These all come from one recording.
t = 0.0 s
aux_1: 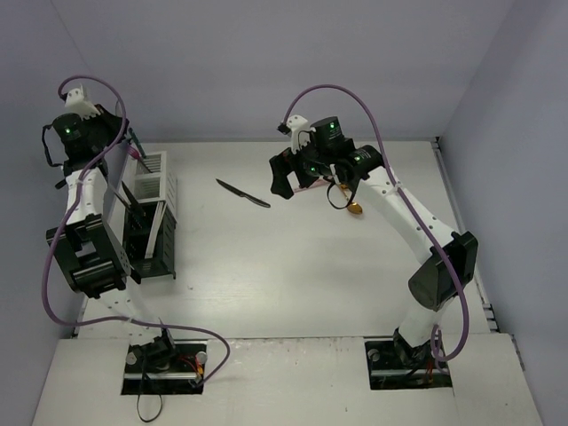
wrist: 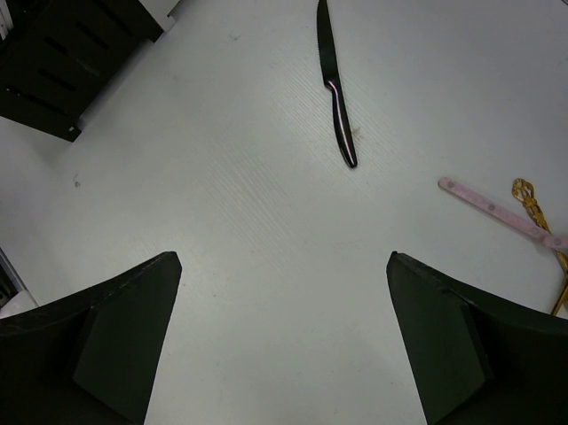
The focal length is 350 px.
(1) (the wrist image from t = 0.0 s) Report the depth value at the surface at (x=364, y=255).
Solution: about 38.2 cm
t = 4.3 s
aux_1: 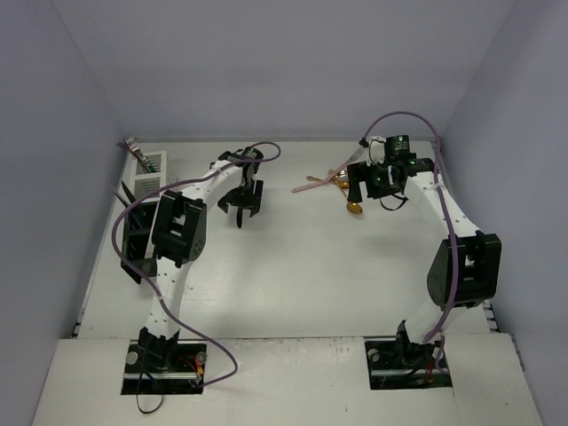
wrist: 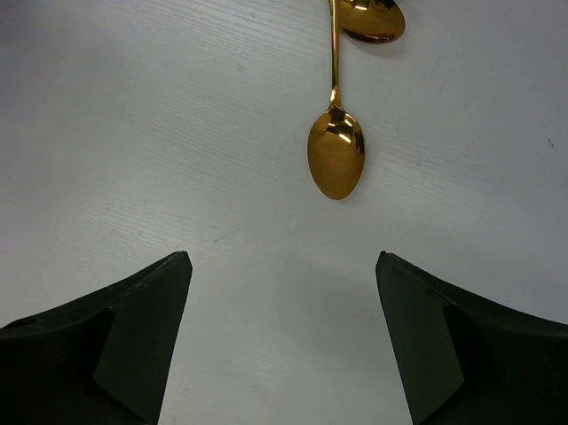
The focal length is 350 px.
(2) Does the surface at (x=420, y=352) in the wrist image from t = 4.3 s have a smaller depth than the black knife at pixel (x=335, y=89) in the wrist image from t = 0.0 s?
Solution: yes
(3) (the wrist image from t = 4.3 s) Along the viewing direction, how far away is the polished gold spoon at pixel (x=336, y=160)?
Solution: about 24.9 cm
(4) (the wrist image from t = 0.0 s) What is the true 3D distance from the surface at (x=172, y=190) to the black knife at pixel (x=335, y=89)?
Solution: about 22.8 cm
